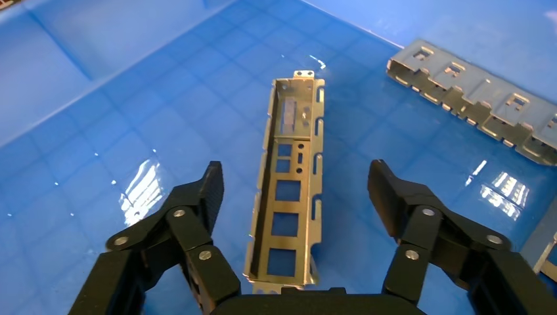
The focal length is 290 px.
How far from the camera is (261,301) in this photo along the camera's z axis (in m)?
0.071

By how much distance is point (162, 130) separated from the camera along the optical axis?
0.239 m

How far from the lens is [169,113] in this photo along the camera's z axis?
0.247 metres
